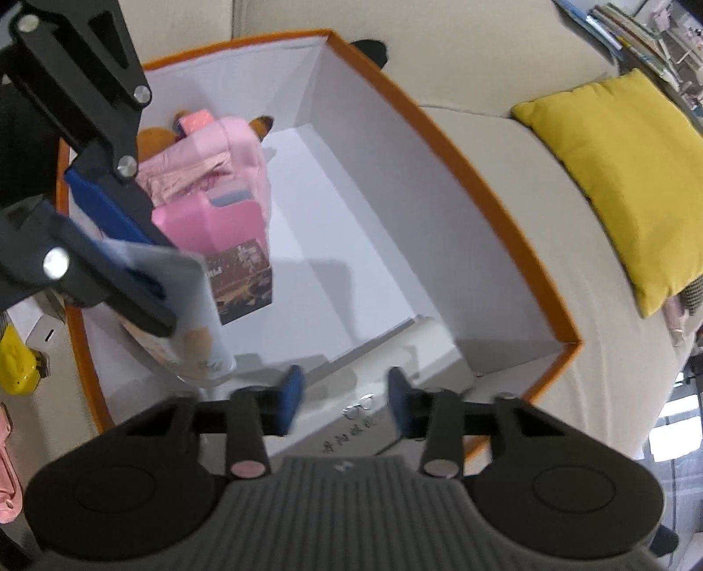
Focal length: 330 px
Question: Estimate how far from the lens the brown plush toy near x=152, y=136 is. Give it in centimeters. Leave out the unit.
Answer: 19.4

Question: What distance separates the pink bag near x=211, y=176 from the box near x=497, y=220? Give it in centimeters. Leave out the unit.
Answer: 17.4

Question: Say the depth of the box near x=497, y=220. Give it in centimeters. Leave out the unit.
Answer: 17.8

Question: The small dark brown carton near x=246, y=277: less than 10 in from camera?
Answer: Yes

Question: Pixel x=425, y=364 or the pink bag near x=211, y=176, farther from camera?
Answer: pixel x=425, y=364

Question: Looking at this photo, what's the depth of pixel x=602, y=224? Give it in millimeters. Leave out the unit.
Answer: 410

